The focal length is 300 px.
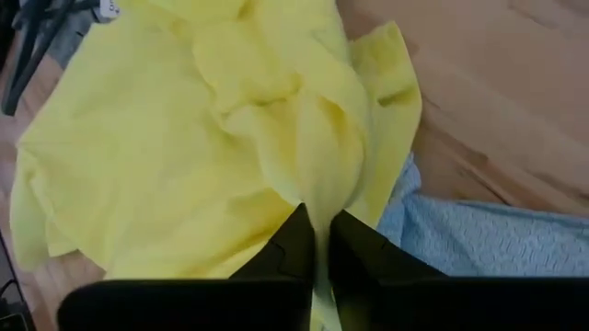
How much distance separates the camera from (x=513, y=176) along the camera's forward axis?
0.18 meters

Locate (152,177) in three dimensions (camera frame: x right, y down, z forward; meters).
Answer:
(-0.135, 0.013, 0.288)

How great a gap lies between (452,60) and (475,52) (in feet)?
0.04

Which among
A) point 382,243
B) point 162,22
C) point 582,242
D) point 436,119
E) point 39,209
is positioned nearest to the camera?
point 382,243

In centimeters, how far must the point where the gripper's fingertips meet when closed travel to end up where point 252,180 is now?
12.5

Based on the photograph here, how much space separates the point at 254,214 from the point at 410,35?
0.563ft

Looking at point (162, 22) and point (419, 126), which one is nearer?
point (419, 126)

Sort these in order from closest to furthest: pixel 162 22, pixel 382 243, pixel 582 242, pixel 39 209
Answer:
pixel 382 243 → pixel 582 242 → pixel 162 22 → pixel 39 209

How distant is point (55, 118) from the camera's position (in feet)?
1.21

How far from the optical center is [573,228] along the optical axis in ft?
0.53

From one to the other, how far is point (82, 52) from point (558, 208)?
47.4 centimetres

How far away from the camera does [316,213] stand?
0.331 ft

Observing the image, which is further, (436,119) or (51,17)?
(51,17)

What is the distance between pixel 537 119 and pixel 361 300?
17.8cm

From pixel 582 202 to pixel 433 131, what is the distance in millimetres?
88

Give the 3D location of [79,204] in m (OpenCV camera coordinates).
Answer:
(-0.246, 0.046, 0.342)

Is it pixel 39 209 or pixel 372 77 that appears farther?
pixel 39 209

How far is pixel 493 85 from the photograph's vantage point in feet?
0.61

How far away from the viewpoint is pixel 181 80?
285mm

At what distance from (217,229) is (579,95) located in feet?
0.79

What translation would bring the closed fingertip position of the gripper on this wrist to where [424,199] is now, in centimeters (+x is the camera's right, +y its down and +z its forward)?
(7.7, 0.5, 8.7)

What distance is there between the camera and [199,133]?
26.7 cm

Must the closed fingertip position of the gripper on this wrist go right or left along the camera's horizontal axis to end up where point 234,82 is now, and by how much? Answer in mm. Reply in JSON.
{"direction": "left", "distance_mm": 55}

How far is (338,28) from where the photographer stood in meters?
0.17

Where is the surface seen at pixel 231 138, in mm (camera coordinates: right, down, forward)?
(-50, -22, 246)

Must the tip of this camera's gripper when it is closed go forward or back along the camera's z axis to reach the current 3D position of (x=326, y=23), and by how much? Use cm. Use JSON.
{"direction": "forward", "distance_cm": 6.3}

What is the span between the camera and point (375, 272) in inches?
2.43
